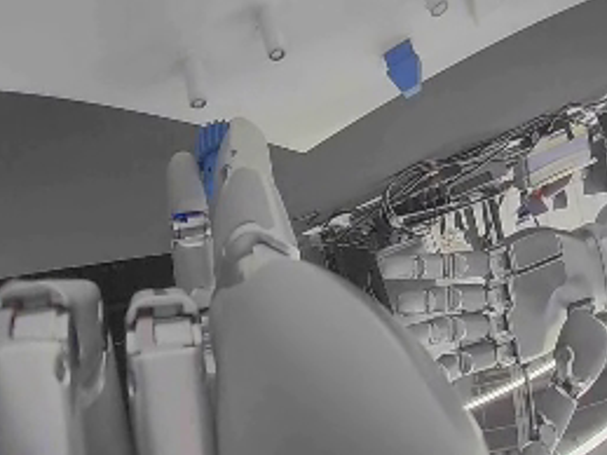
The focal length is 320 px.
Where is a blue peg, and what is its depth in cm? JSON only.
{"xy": [404, 66], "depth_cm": 16.6}
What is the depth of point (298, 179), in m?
0.363
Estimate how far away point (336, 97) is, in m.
0.206
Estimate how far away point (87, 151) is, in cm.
15.3
